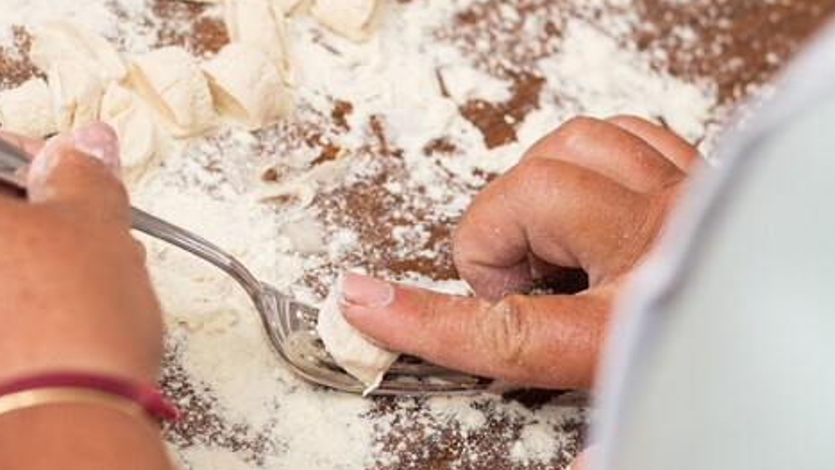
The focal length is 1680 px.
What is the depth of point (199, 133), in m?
0.537
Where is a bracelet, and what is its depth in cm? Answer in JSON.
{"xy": [11, 404], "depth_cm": 37.0}
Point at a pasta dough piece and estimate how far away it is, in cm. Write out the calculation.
Position in the image: (353, 345)
Edge pixels: (322, 302), (379, 381)
Span in pixels = √((379 − 322)² + (381 − 302)²) = 97 px
Real span ≈ 2.8 cm
Distance = focal length × real span ÷ span in pixels = 1680 × 2.8 ÷ 97 = 48.5 cm
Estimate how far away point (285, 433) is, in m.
0.495
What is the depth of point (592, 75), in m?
0.593
